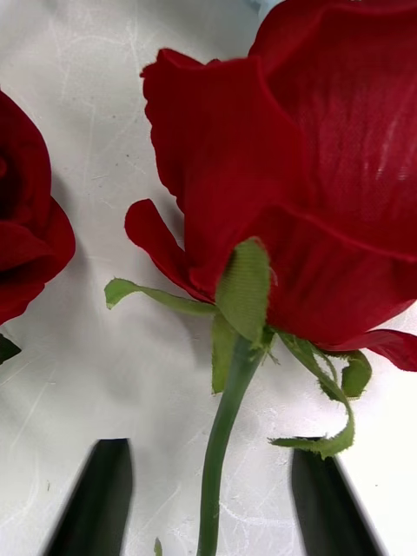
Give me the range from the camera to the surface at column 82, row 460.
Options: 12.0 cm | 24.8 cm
12.0 cm
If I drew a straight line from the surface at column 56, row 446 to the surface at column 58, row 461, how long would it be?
0.6 cm
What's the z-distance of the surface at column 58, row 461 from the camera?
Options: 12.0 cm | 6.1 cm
12.0 cm
